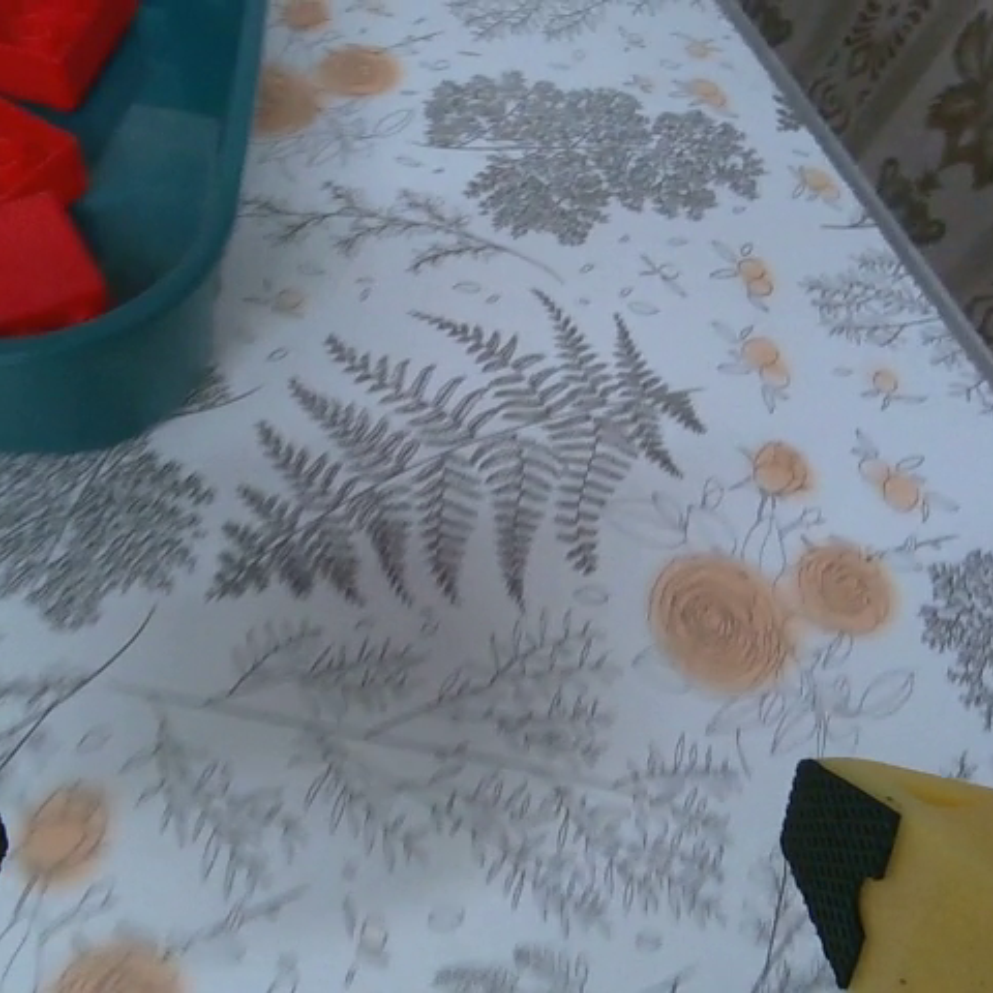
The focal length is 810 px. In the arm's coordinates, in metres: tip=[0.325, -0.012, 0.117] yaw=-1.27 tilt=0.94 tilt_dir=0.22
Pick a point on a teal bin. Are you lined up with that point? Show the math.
Teal bin: at (160, 129)
Going straight down, the gripper lands at: (348, 868)
Offset right in the image ≈ -0.066 m
Offset up in the image ≈ 0.233 m
Image right, in the arm's axes = (cos(yaw), sin(yaw)) = (cos(-1.27), sin(-1.27)) = (0.296, -0.955)
Image up, in the arm's axes = (-sin(yaw), cos(yaw)) = (0.955, 0.296)
Move = offset right × image right + offset up × image up = -0.066 × (0.296, -0.955) + 0.233 × (0.955, 0.296) = (0.203, 0.132) m
Target = tip + move = (0.325, -0.012) + (0.203, 0.132) = (0.528, 0.120) m
Distance to move = √(0.203² + 0.132²) = 0.242 m
Lined up (within 0.02 m)? 0.242 ≥ 0.02, so no
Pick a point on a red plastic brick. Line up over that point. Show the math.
Red plastic brick: at (32, 280)
Going straight down, the gripper lands at: (348, 868)
Offset right in the image ≈ -0.084 m
Offset up in the image ≈ 0.136 m
Image right, in the arm's axes = (cos(yaw), sin(yaw)) = (cos(-1.27), sin(-1.27)) = (0.296, -0.955)
Image up, in the arm's axes = (-sin(yaw), cos(yaw)) = (0.955, 0.296)
Move = offset right × image right + offset up × image up = -0.084 × (0.296, -0.955) + 0.136 × (0.955, 0.296) = (0.105, 0.120) m
Target = tip + move = (0.325, -0.012) + (0.105, 0.120) = (0.430, 0.108) m
Distance to move = √(0.105² + 0.120²) = 0.159 m
Lined up before the move (within 0.02 m)? 0.159 ≥ 0.02, so no
